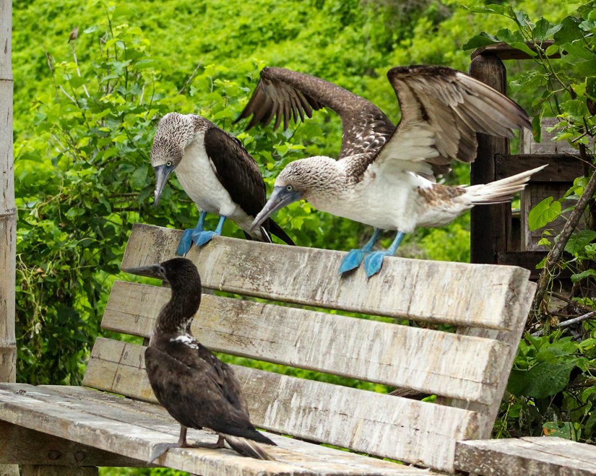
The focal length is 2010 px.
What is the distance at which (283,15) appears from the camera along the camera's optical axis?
25.8 metres

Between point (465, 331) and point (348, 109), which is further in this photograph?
point (348, 109)

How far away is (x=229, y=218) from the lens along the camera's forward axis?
9766 mm

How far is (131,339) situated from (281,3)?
8926mm

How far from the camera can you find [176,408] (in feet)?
19.6

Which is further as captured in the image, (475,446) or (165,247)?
(165,247)

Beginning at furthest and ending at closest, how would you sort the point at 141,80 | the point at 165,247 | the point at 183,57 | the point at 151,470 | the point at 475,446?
the point at 183,57
the point at 151,470
the point at 141,80
the point at 165,247
the point at 475,446

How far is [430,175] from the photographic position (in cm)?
825

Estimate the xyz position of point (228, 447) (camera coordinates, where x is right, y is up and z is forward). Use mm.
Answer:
(-213, -641, 6152)

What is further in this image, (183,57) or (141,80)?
(183,57)

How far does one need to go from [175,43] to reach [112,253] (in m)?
14.3

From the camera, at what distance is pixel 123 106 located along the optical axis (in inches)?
410

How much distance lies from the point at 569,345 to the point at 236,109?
4.15m

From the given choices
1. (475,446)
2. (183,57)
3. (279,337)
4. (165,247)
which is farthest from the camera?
(183,57)

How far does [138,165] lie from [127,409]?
113 inches

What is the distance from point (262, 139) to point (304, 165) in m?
3.28

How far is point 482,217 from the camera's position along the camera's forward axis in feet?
30.1

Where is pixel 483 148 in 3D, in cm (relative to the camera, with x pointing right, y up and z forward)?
(84, 41, 910)

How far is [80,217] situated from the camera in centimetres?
1073

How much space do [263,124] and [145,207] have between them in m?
0.82

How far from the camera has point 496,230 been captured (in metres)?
9.12

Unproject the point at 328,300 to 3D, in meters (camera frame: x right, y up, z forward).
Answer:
(0.11, -0.22, 7.26)

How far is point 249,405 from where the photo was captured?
7.45 meters
